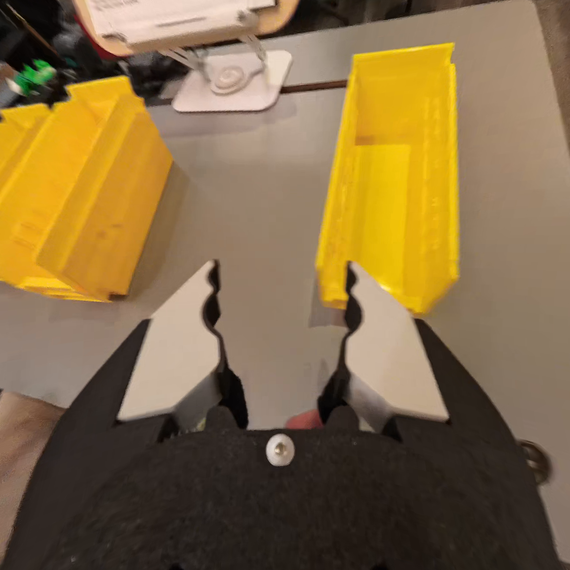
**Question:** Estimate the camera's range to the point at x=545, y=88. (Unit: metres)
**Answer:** 0.336 m

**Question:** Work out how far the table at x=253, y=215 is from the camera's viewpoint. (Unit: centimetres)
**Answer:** 36.4 cm

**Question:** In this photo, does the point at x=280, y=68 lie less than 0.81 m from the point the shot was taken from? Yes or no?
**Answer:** Yes

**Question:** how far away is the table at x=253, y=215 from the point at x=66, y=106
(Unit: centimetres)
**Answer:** 30.9 cm

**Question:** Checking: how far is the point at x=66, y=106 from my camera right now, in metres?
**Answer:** 0.346 m

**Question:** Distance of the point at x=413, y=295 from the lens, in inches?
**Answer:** 9.8 in

